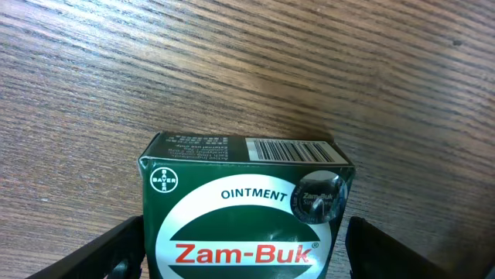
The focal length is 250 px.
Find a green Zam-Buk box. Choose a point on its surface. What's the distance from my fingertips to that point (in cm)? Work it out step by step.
Where the fingertips would meet: at (245, 229), depth ≈ 9.5 cm
Green Zam-Buk box: at (244, 194), depth ≈ 7.0 cm
Ahead = object depth - fingertip depth = 7.0 - 9.5 = -2.5 cm
Right of the fingertips ≈ 0.0 cm
Down from the fingertips ≈ -1.9 cm
Distance = √(ahead² + right² + down²) = √((-2.5)² + 0.0² + (-1.9)²) = 3.1 cm
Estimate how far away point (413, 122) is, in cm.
9.6
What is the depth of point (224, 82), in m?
0.087
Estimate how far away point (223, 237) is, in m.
0.073
